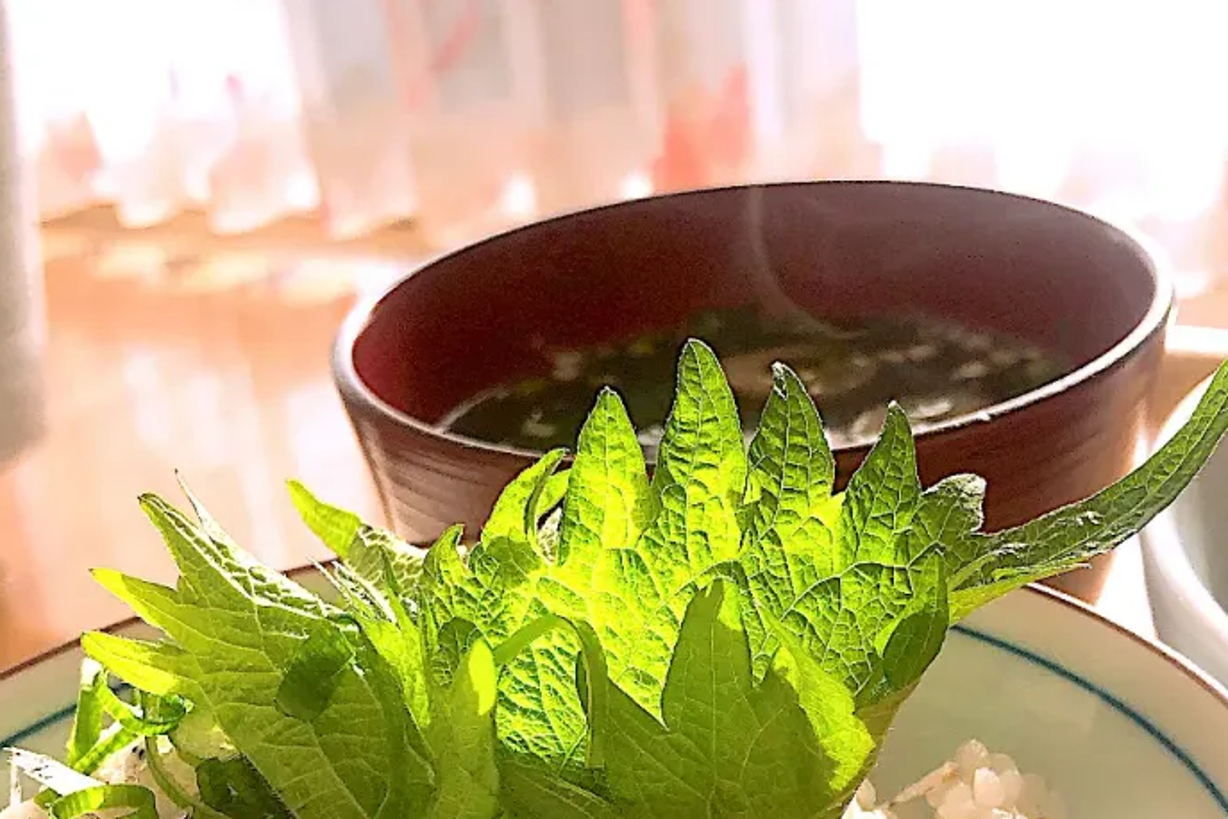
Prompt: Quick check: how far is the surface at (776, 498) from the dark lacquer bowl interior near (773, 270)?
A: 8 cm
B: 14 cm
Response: B: 14 cm

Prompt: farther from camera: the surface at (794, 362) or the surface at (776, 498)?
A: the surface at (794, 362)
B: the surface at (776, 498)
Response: A: the surface at (794, 362)

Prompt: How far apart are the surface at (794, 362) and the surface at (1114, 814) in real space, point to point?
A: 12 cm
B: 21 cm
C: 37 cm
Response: A: 12 cm

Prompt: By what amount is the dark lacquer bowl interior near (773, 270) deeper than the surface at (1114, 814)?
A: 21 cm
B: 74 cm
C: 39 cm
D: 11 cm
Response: D: 11 cm

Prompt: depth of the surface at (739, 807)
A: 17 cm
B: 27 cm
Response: B: 27 cm

